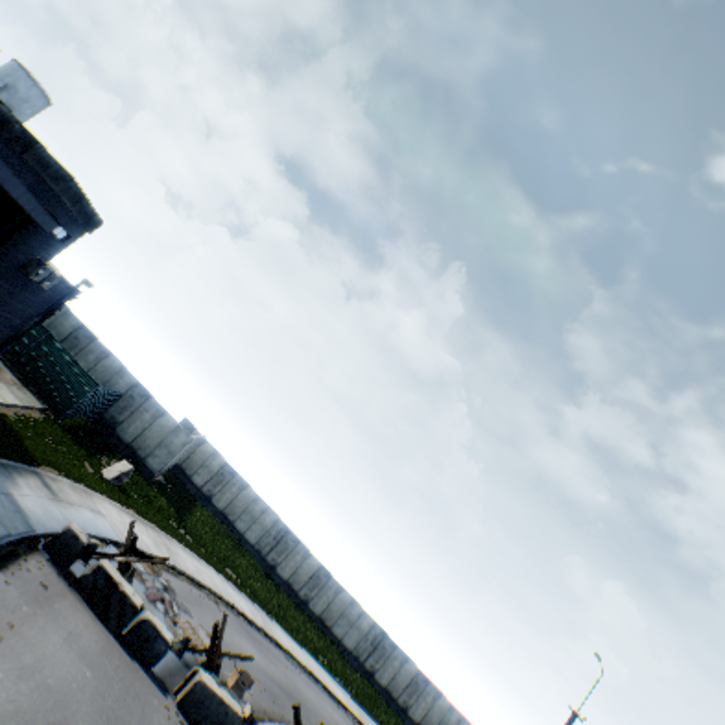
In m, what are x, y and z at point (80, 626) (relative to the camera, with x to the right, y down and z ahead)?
(-6.97, 6.33, 15.39)

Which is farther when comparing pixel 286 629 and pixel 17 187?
pixel 286 629

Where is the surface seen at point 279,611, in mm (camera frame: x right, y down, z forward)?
(-5398, 15484, 40049)

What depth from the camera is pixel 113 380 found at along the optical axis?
3559cm

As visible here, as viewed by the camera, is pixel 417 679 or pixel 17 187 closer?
pixel 17 187

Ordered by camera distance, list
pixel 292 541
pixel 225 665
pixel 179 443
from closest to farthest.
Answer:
pixel 225 665 < pixel 179 443 < pixel 292 541

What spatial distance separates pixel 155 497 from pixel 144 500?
216cm

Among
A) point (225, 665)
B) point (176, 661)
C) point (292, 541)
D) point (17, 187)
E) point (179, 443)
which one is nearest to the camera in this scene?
point (17, 187)

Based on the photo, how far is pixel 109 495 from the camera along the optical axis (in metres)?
26.3

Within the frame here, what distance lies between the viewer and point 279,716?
23720 mm

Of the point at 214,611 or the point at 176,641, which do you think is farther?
the point at 214,611

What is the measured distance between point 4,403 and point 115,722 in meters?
14.5

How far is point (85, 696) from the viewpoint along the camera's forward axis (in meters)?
13.3

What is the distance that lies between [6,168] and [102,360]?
24730 mm

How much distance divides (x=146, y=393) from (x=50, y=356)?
297 inches

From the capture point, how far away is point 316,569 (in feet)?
161

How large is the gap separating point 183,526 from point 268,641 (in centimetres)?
775

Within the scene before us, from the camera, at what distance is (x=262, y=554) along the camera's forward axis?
1900 inches

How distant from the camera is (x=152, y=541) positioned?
2636 cm

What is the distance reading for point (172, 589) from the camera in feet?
80.0

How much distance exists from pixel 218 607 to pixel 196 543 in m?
6.71

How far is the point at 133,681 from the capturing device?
51.4 ft

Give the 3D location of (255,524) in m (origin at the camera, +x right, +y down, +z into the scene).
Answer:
(-8.53, 12.34, 48.39)
